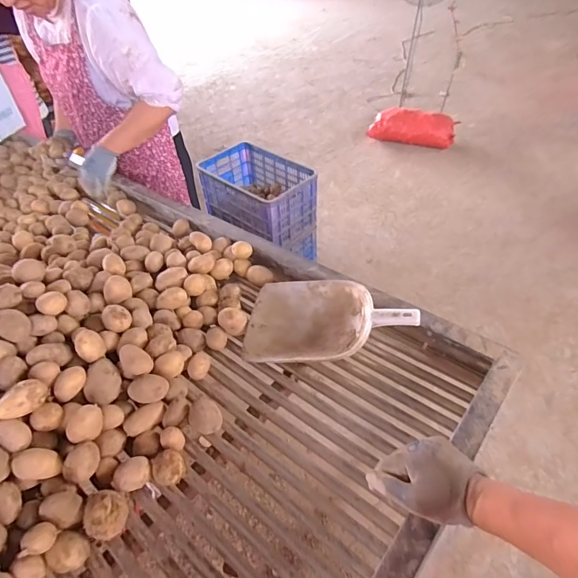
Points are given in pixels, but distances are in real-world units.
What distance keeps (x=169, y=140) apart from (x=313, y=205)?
0.761 metres

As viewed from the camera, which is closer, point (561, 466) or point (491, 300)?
point (561, 466)

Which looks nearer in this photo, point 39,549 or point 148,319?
point 39,549

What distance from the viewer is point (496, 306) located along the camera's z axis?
6.339 feet

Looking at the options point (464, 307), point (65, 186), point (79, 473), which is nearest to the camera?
point (79, 473)

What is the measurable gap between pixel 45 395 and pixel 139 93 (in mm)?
866

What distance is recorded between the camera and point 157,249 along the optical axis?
96.3 centimetres

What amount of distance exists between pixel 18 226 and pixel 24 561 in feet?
2.986

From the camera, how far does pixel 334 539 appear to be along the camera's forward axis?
0.527 meters

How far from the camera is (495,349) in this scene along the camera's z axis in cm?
64.0

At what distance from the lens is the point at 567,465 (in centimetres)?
143.4

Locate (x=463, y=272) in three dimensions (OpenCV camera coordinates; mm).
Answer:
(954, -90, 2112)

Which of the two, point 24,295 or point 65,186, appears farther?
point 65,186

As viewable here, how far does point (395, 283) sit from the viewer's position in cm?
208.8

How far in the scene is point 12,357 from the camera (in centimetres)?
65.3

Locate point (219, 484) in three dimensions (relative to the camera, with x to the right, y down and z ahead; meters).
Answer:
(-0.104, 0.295, 0.605)

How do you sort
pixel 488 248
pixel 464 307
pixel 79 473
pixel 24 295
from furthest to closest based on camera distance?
pixel 488 248
pixel 464 307
pixel 24 295
pixel 79 473

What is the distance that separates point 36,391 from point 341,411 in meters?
0.468

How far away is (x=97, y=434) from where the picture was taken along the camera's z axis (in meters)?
0.613

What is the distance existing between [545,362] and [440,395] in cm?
141.1

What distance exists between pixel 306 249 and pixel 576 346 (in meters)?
1.341

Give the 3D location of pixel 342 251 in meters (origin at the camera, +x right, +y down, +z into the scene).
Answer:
(0.312, -0.218, 2.280)

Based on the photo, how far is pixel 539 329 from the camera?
6.030 feet
